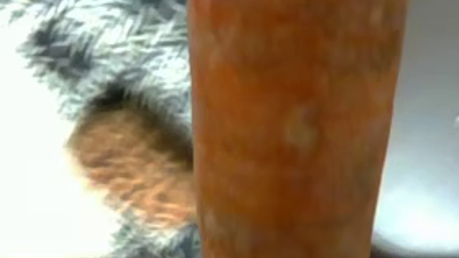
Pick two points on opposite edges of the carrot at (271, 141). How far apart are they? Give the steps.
Physical size ≈ 2.8 cm
Endpoints: (194, 141), (386, 141)
Size in the image = 386 - 194 = 192 px
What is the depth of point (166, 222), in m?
0.212
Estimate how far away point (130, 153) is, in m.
0.204
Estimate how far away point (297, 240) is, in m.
0.073
